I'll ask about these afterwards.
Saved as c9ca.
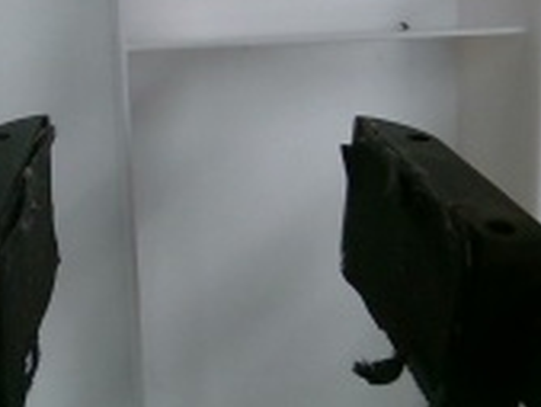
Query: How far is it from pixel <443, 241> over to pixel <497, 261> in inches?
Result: 0.3
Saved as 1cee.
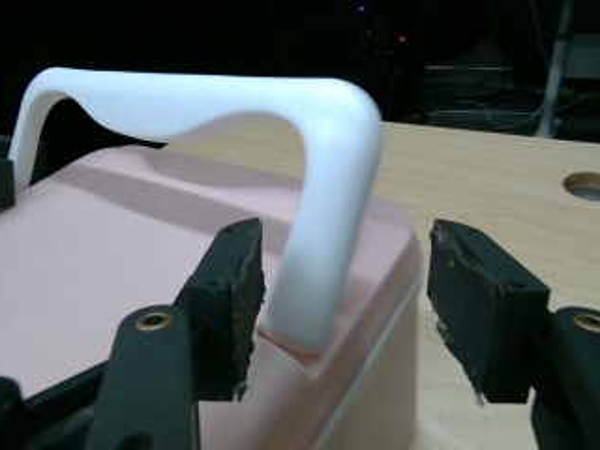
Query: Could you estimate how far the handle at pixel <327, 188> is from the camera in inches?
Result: 4.7
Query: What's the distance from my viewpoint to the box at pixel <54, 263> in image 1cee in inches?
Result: 6.7
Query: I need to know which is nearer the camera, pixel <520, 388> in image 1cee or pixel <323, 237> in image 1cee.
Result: pixel <520, 388> in image 1cee
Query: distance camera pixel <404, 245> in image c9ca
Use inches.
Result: 3.7
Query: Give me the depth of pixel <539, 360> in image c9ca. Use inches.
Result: 3.2
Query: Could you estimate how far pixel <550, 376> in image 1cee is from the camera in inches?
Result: 2.6
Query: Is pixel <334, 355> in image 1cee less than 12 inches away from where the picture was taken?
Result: Yep.
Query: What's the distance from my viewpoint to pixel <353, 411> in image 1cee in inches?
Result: 5.9
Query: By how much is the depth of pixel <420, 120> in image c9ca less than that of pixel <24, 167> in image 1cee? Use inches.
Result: 2.2
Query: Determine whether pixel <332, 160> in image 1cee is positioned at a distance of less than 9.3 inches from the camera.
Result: Yep.
